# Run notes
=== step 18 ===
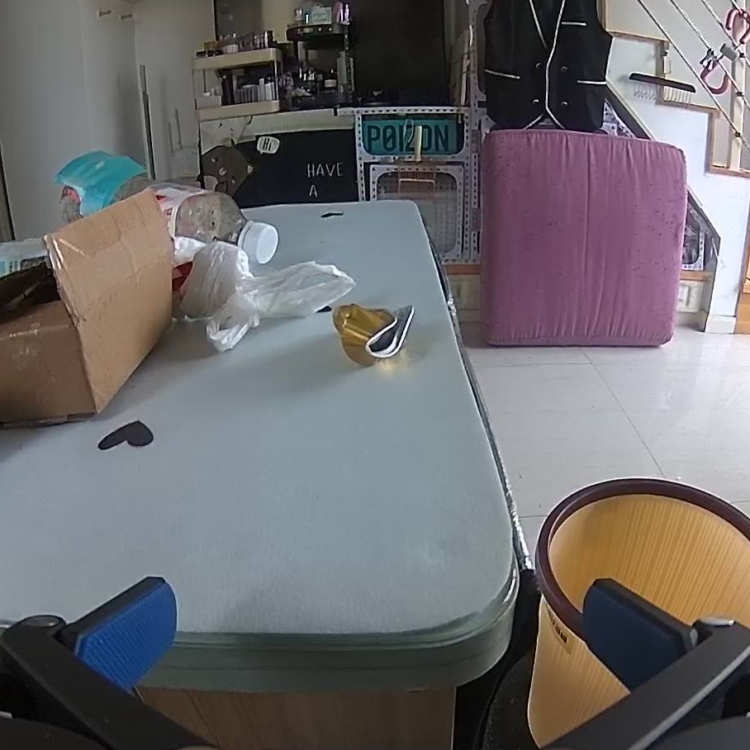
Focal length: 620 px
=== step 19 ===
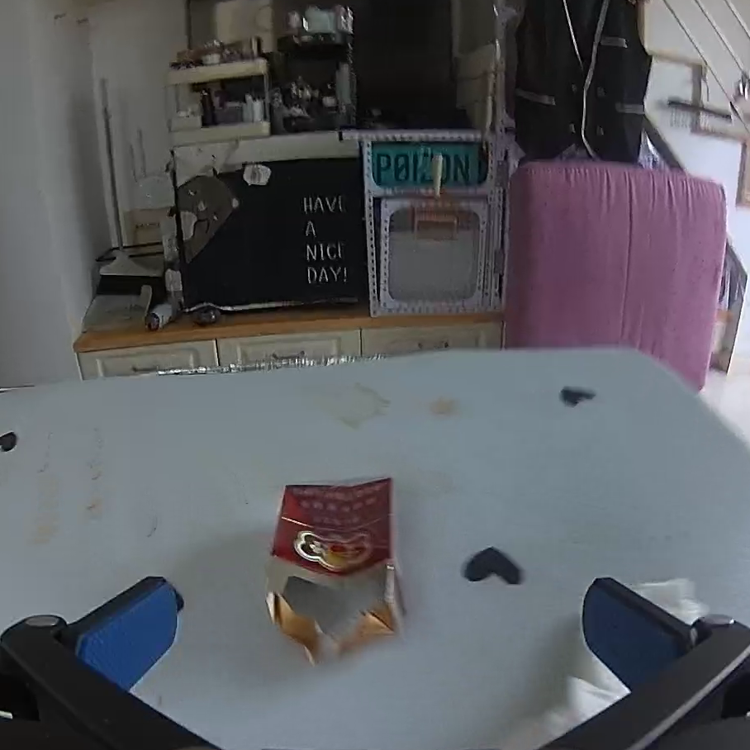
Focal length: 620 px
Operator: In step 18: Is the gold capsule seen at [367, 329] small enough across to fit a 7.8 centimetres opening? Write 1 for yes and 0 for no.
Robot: 1
